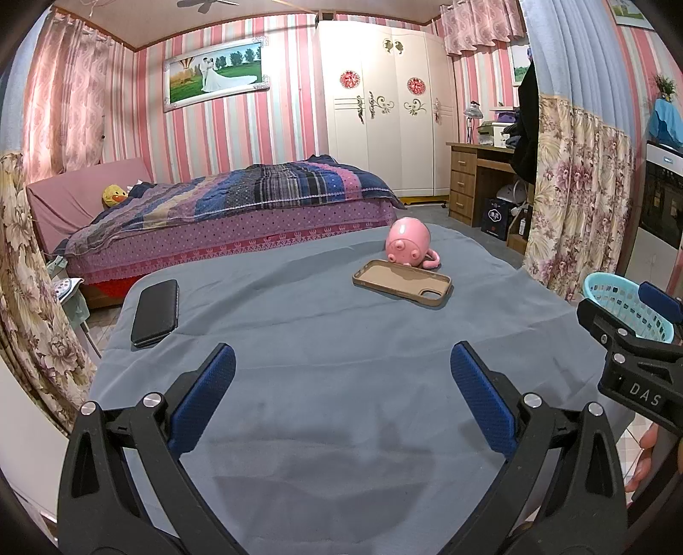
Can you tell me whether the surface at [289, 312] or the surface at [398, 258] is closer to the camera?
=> The surface at [289, 312]
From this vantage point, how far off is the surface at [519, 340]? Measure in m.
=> 0.265 meters
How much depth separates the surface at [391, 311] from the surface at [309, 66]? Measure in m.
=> 2.083 meters
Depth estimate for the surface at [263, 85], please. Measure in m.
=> 2.409 meters
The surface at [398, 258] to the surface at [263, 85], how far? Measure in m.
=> 3.081 meters
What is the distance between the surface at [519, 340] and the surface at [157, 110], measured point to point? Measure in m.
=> 3.726 meters
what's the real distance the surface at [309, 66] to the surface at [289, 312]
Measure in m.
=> 3.263 meters
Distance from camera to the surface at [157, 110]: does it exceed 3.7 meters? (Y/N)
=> N
